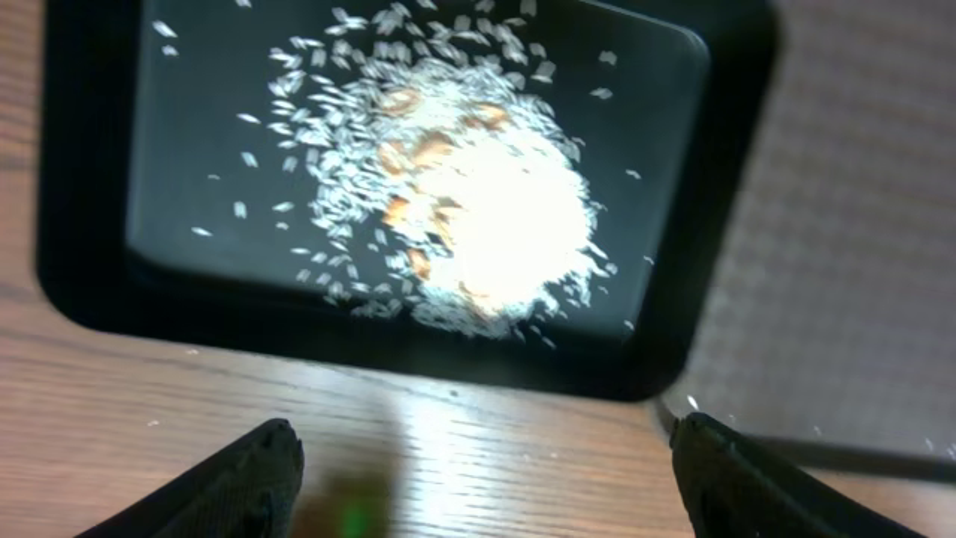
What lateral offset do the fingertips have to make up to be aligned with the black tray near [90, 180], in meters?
Left: 0.16 m
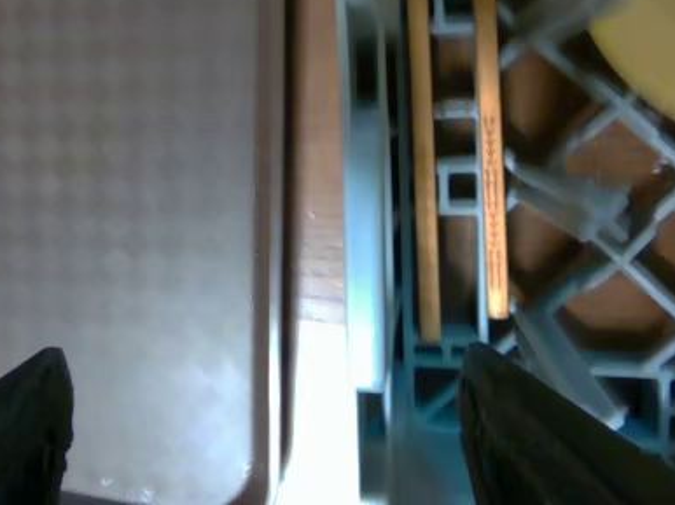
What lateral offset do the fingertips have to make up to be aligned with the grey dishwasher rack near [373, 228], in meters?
Right: 0.03 m
